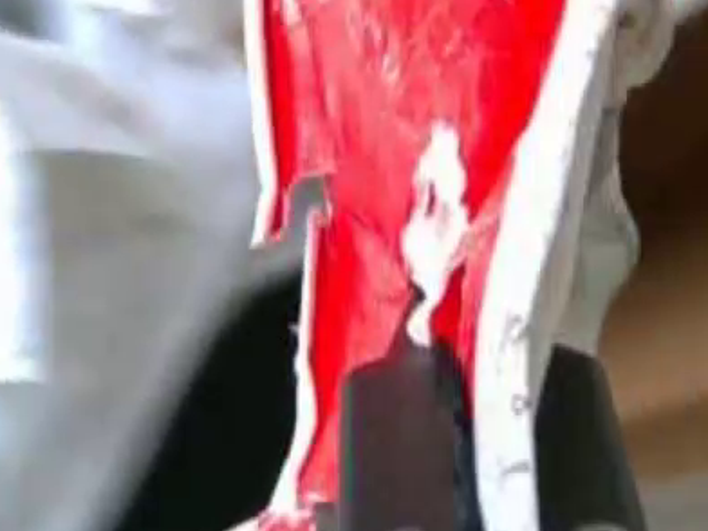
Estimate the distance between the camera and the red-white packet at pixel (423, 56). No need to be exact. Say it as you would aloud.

Fourteen centimetres.

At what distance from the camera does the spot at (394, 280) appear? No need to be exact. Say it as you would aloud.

Fourteen centimetres.

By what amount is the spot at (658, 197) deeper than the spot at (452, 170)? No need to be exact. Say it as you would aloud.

Seventy-five centimetres.

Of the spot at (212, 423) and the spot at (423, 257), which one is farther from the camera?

The spot at (212, 423).

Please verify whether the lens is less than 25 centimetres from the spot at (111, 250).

Nope.

